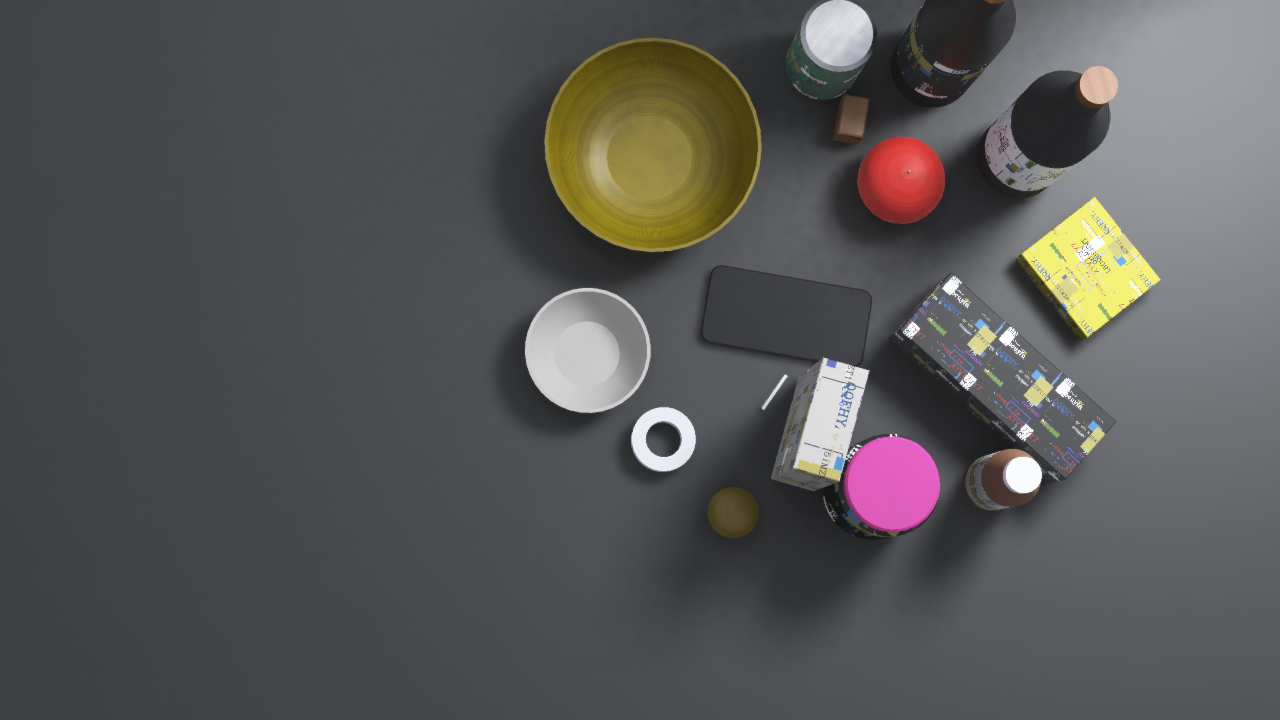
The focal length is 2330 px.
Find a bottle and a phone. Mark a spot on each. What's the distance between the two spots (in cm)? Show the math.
Bottle: at (1046, 131), depth ~ 190.5 cm
Phone: at (785, 316), depth ~ 208.3 cm
Difference in the image plane ~ 25.0 cm
Depth difference = 208.3 - 190.5 = 17.8 cm
Straight-line distance = sqrt(difference in the image plane**2 + depth difference**2) = sqrt(25.0**2 + 17.8**2) = 30.7 cm
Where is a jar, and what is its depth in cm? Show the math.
Location: (884, 488)
Opposite edges: (855, 535), (914, 442)
Span in the image = sqrt((914 - 855)**2 + (535 - 442)**2) = 110 px
Actual span ~ 9.6 cm
Distance from the camera = focal length * actual span / span in the image = 2330 * 9.6 / 110 = 203.3 cm
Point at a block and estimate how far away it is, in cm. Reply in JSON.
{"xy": [851, 119], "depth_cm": 207.7}
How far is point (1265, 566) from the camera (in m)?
2.089
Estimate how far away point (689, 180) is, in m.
2.094
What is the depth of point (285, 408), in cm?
206.1
